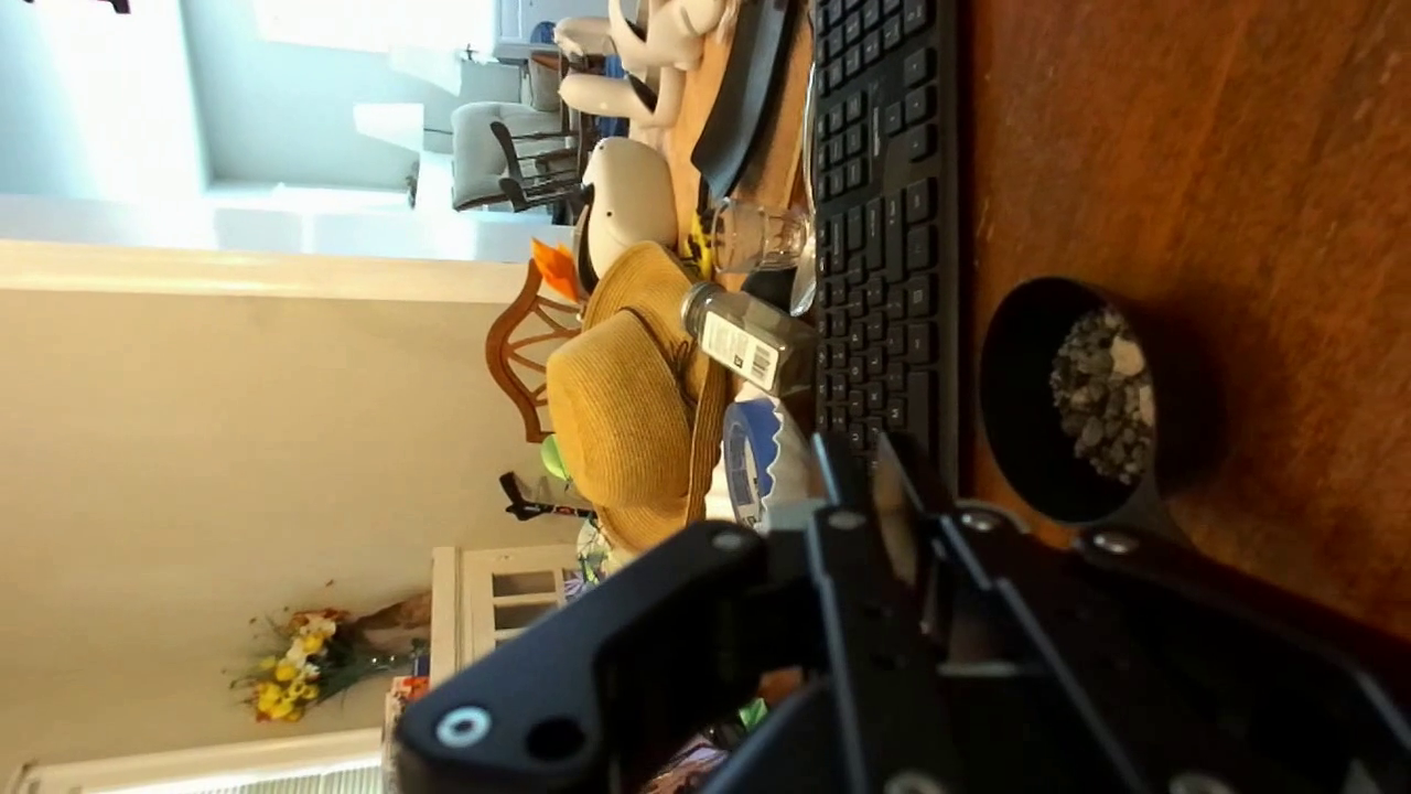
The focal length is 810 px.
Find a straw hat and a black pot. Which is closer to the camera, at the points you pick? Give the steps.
Straw hat: pixel (639, 393), depth ≈ 72.9 cm
Black pot: pixel (1085, 500), depth ≈ 29.2 cm
Depths: 29.2 < 72.9
Answer: black pot
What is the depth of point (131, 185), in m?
3.728
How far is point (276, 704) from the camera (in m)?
2.178
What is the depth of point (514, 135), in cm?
356.0
